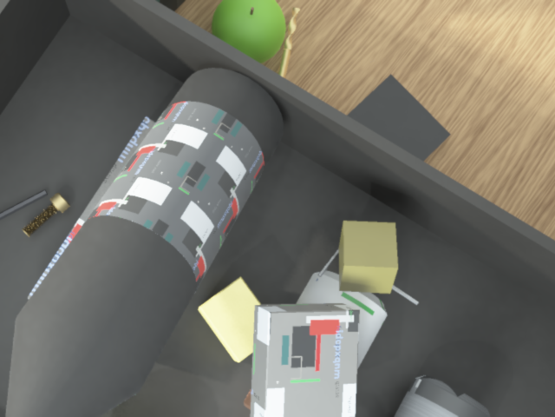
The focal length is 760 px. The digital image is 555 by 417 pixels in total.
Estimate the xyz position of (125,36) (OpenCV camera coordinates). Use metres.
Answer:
(-0.129, -0.146, 0.644)

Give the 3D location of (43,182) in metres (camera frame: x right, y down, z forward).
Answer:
(-0.199, -0.023, 0.646)

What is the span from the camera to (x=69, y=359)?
1.408 ft

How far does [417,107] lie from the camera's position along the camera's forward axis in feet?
2.268

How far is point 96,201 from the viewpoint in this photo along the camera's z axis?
59.6 cm

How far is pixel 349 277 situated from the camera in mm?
573

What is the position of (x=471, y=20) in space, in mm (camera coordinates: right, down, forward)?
(181, -175, 721)

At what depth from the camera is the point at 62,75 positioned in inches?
26.11

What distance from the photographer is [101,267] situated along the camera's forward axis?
1.496ft

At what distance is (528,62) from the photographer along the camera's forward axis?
720 millimetres

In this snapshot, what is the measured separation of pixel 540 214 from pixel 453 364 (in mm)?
158

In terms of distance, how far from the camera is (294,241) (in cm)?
66.3

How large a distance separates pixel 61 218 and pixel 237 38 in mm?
212

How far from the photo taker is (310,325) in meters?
0.538
